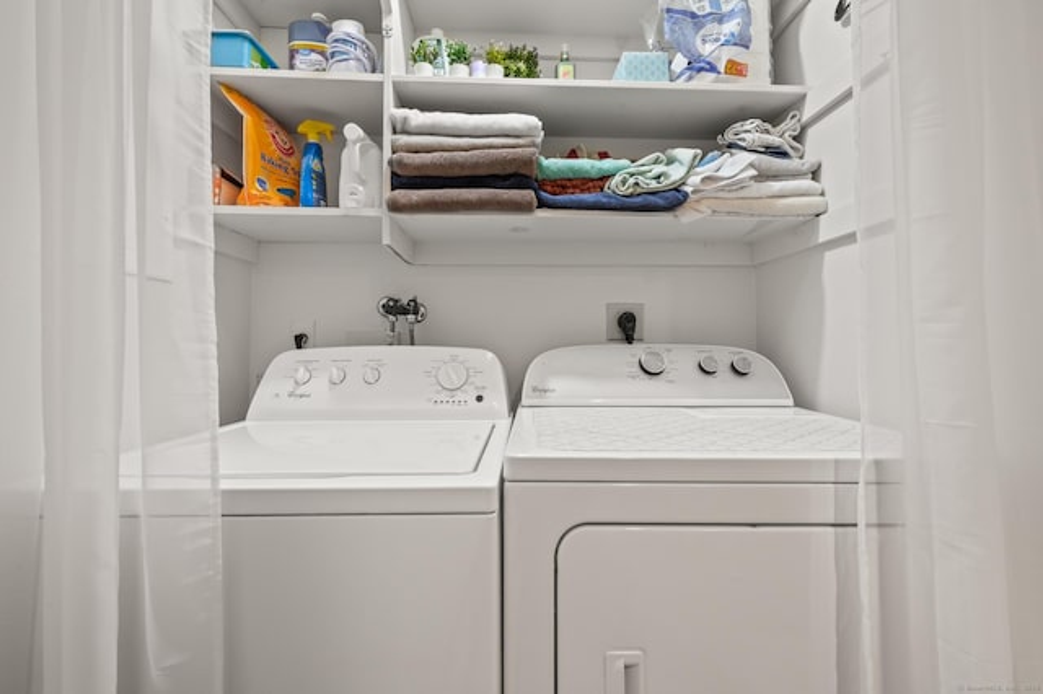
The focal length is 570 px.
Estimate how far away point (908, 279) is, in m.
0.84
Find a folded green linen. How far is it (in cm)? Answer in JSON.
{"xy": [655, 171], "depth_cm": 138.8}
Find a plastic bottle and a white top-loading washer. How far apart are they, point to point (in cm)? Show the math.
Plastic bottle: at (313, 163), depth ≈ 151.0 cm
White top-loading washer: at (370, 432), depth ≈ 123.1 cm
Difference in the image plane ≈ 70.5 cm
Depth difference = 151.0 - 123.1 = 27.9 cm
Distance = √(difference in the image plane² + depth difference²) = √(70.5² + 27.9²) = 75.8 cm
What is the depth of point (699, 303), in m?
1.76
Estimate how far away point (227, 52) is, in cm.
137.8
